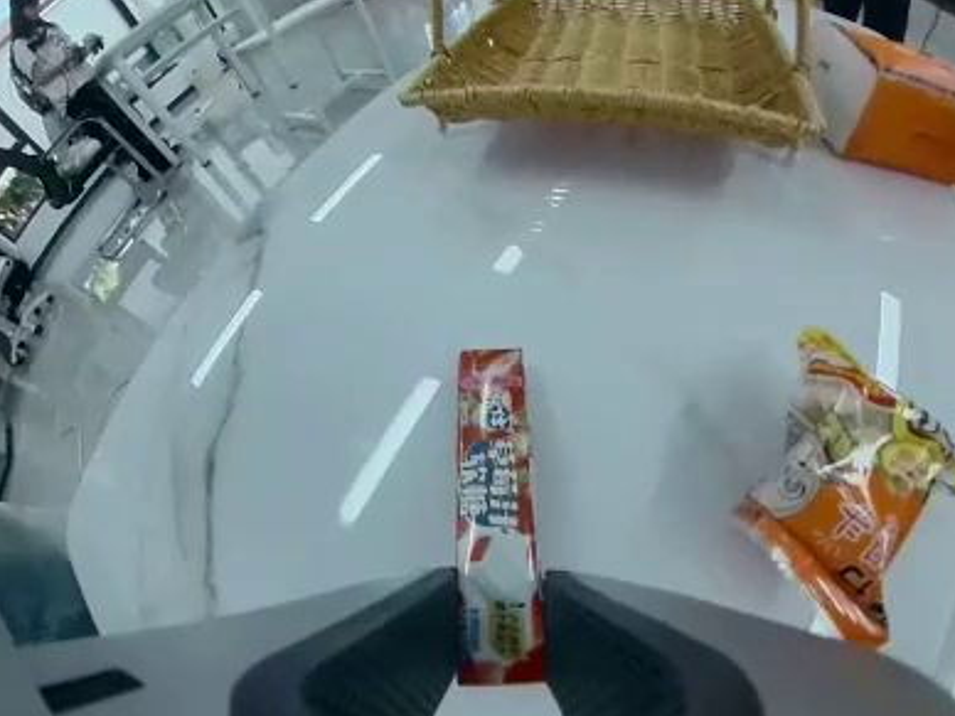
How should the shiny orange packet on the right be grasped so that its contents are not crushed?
Gently, with light pressure
Estimate the true distance between the red snack bar at (495, 463) and the table at (651, 266). (in inches) Leave out the unit.
4.8
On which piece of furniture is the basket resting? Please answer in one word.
Table
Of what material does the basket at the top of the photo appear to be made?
Woven wicker or rattan
How broad is the red snack bar at (495, 463) in inches? Leave out the unit.
0.9
